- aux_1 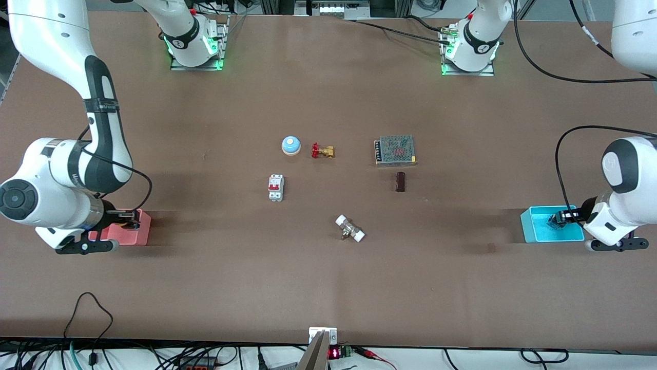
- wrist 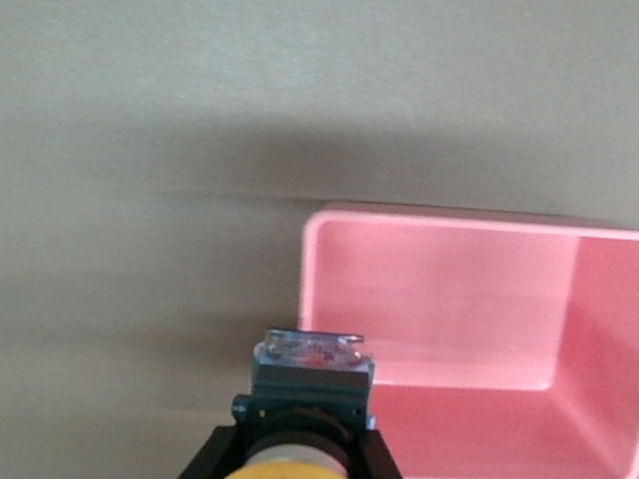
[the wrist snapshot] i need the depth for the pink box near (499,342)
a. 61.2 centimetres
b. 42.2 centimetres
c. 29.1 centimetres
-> c. 29.1 centimetres
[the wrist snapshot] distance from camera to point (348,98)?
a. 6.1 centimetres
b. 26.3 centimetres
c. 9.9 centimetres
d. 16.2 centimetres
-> b. 26.3 centimetres
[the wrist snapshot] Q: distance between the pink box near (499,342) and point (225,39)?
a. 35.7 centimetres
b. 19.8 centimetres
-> b. 19.8 centimetres
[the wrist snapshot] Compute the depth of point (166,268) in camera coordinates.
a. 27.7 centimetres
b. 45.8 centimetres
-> a. 27.7 centimetres
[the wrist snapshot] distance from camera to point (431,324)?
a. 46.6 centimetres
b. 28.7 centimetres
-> b. 28.7 centimetres
